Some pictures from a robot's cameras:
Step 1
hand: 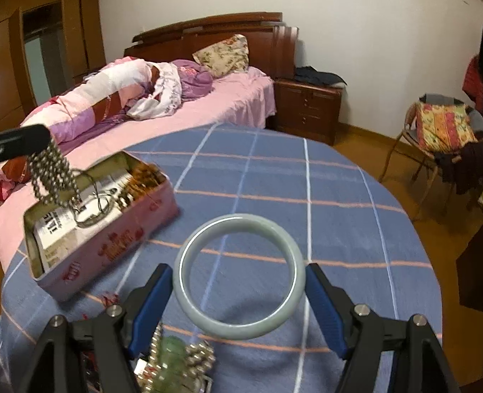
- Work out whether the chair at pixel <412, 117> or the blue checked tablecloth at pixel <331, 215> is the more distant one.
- the chair
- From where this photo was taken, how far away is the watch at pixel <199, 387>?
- approximately 110 mm
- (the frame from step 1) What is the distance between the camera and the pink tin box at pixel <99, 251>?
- approximately 185 mm
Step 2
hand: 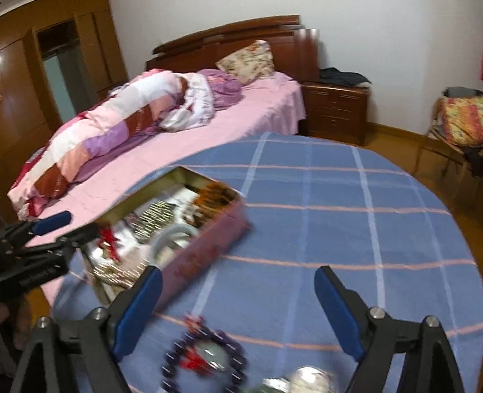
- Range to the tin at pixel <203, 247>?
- approximately 221 mm
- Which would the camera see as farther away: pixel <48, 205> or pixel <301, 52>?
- pixel <301, 52>
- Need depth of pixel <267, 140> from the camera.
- approximately 422 mm
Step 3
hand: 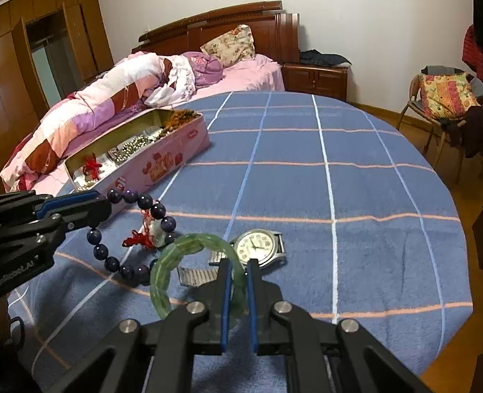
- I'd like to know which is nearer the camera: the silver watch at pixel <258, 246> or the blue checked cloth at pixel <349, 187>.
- the silver watch
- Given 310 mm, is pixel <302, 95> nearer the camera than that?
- no
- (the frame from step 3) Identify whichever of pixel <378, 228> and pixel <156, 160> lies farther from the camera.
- pixel <156, 160>
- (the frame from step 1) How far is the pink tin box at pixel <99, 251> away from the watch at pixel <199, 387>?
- approximately 160 mm
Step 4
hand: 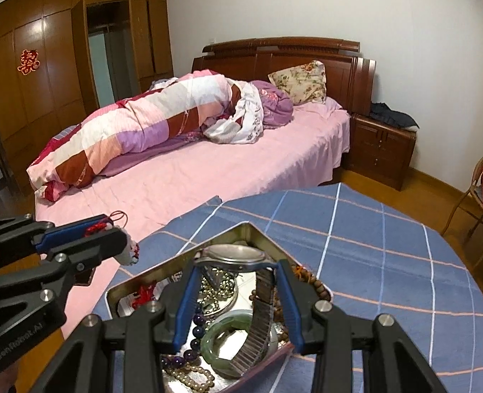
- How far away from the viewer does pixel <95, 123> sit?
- approximately 754 mm
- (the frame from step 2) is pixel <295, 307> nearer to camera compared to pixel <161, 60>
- yes
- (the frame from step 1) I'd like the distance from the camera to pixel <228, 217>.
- approximately 128 mm
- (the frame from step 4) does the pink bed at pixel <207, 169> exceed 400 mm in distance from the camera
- yes
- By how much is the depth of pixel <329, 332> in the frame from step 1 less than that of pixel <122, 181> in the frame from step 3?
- 153 mm
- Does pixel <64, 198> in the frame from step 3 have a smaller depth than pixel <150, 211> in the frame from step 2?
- yes
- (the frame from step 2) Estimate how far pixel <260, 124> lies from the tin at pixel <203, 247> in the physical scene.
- approximately 915 mm
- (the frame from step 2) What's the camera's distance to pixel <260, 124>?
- approximately 1031 mm
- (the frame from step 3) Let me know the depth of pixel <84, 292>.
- approximately 138 mm
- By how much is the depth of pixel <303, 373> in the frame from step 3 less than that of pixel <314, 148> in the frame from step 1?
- 316 mm
